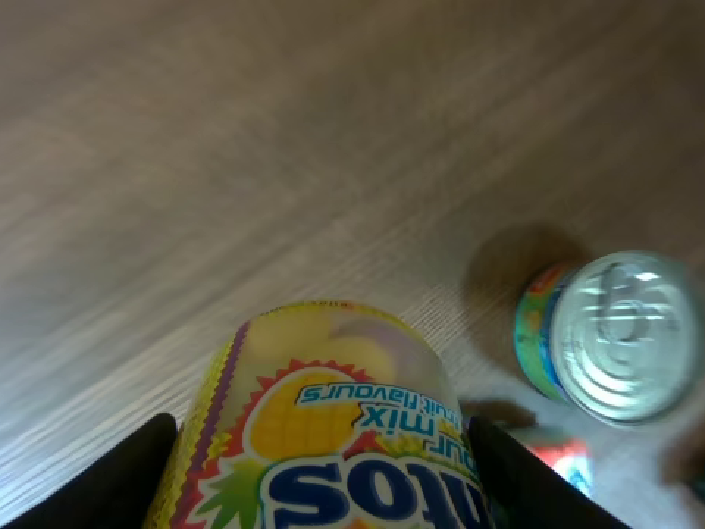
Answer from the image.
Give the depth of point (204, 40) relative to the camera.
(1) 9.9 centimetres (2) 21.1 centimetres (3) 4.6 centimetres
(2)
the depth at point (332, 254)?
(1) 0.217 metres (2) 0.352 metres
(1)
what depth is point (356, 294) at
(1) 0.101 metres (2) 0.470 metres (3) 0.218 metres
(3)
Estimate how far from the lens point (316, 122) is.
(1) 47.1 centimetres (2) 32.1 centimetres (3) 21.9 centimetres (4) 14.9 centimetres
(3)
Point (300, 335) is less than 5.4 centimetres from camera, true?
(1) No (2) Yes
(1)
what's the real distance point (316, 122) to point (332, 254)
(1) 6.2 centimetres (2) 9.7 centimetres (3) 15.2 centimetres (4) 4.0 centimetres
(1)
